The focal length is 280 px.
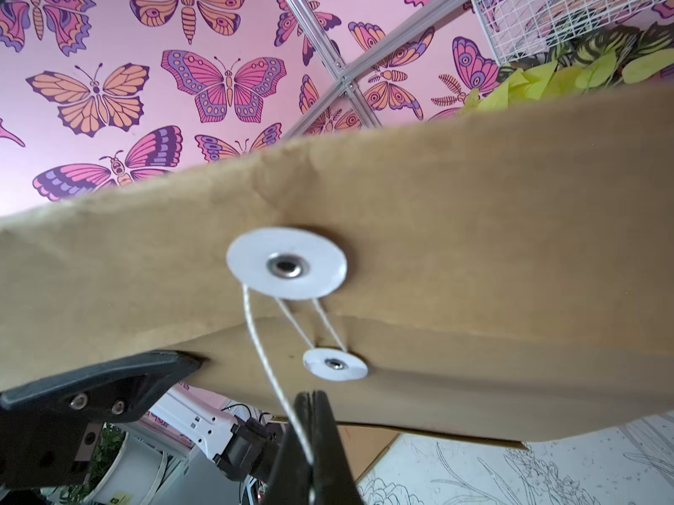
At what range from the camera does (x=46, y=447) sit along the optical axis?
0.400ft

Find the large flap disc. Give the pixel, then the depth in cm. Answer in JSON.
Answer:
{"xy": [286, 263], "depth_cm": 5.7}

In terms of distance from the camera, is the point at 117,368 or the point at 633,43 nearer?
the point at 117,368

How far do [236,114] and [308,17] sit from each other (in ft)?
0.990

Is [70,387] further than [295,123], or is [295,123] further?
[295,123]

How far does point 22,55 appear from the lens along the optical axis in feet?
1.654

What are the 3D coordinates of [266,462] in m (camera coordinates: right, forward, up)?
(-0.139, 0.540, -0.376)

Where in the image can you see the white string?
[274, 381]

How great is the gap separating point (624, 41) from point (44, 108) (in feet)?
3.145

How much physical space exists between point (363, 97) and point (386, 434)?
78.8 cm

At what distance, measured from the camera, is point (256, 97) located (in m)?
0.728

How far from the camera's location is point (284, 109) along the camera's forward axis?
76.7cm

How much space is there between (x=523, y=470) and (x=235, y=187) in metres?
0.480

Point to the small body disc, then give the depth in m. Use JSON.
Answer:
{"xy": [335, 363], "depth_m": 0.109}

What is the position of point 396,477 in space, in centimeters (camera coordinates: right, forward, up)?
(8.7, 44.8, -31.9)

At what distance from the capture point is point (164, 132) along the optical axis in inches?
25.36

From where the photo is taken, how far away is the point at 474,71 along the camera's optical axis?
57.9 centimetres

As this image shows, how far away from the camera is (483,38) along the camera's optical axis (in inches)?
20.75

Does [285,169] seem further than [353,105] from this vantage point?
No

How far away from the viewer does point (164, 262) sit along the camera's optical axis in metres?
0.058
